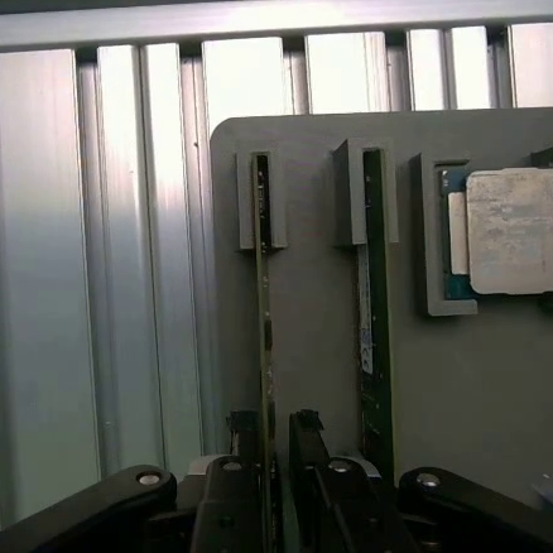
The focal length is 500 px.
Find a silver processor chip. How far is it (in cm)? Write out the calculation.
Location: (525, 230)
Edges: (524, 168), (528, 293)
Apparent span = sqrt((528 - 524)^2 + (293 - 168)^2) = 125 px
Real span: about 4.3 cm
Distance from the camera = focal length * real span / apparent span = 500 * 4.3 / 125 = 17.2 cm
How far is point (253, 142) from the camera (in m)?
0.181
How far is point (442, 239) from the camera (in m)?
0.171
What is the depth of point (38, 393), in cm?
18.6
